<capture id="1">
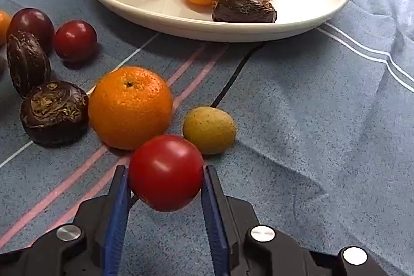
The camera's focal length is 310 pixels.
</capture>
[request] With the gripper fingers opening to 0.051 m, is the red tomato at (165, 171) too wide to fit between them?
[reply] no
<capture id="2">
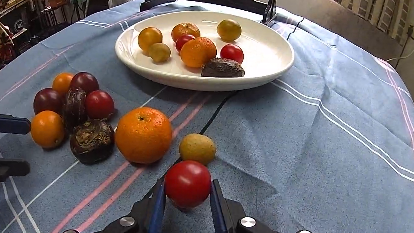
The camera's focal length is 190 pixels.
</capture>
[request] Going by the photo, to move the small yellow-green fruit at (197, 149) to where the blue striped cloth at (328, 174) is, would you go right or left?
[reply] right
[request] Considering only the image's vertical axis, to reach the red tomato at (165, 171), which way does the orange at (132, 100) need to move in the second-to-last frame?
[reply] down
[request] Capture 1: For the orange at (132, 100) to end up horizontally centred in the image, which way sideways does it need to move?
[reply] right
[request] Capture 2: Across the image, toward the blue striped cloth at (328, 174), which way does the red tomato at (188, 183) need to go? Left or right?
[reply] right
